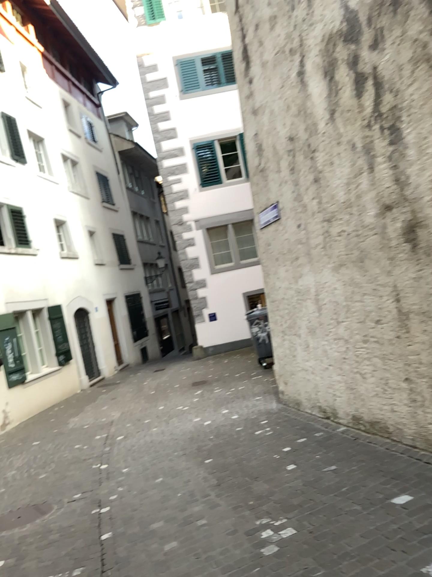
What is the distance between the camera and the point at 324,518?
3066 mm

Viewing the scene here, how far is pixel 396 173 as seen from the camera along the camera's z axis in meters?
3.43

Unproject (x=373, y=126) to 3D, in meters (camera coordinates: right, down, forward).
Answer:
(1.19, -1.17, 3.62)

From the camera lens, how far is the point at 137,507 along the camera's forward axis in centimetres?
426

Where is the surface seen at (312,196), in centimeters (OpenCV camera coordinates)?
(98, -86, 484)

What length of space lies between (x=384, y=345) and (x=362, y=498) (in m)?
1.27

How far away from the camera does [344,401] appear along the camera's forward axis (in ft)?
16.0

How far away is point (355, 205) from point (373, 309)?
0.88 meters

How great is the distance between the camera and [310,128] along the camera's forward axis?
4.69m

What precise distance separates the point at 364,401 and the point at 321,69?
3030 millimetres

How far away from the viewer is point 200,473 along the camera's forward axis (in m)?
4.72

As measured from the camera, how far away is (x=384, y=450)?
396 cm

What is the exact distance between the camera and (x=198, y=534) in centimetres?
339

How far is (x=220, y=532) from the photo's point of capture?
3.31 m

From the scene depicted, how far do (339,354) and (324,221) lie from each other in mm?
1335

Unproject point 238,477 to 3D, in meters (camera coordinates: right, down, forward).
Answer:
(0.21, 1.74, 4.30)

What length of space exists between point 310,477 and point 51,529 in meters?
2.32
